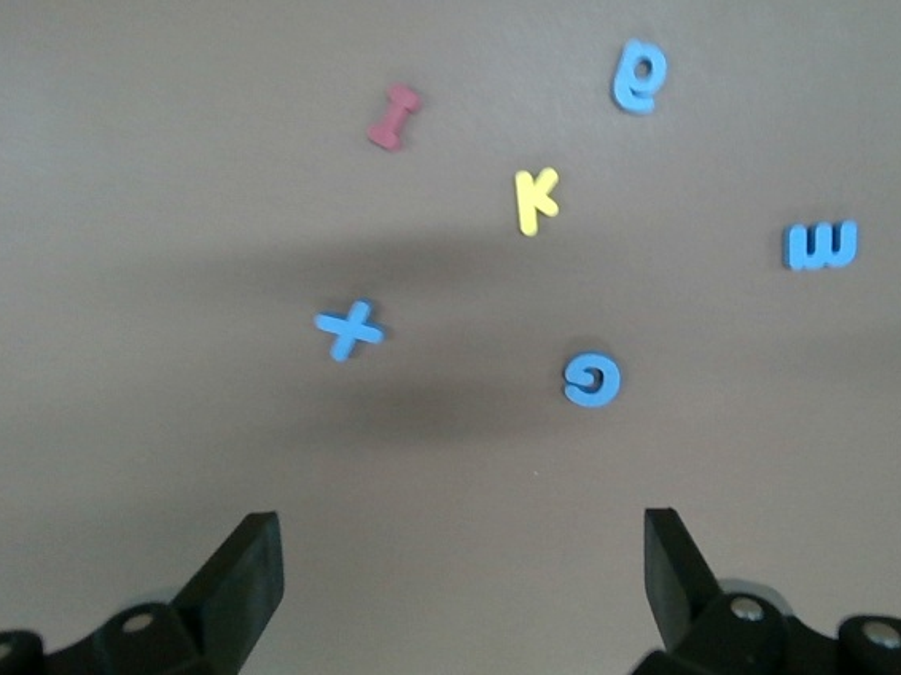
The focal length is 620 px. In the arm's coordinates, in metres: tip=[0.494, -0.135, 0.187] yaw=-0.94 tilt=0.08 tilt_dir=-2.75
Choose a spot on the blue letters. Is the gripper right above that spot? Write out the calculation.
Blue letters: at (589, 378)
Spot straight below the gripper: (488, 335)
Error right in the picture ~ 0.058 m
Error up in the picture ~ -0.025 m
Picture right, in the arm's axes = (cos(yaw), sin(yaw)) = (cos(-0.94), sin(-0.94)) = (0.590, -0.808)
Picture up, in the arm's axes = (-sin(yaw), cos(yaw)) = (0.808, 0.590)
Move = error right * picture right + error up * picture up = 0.058 * (0.590, -0.808) + (-0.025) * (0.808, 0.590) = (0.014, -0.062) m
Goal = tip + move = (0.494, -0.135) + (0.014, -0.062) = (0.508, -0.197) m
Distance to move = sqrt(0.014**2 + (-0.062)**2) = 0.064 m
Lined up (within 0.02 m)? 0.064 >= 0.02, so no
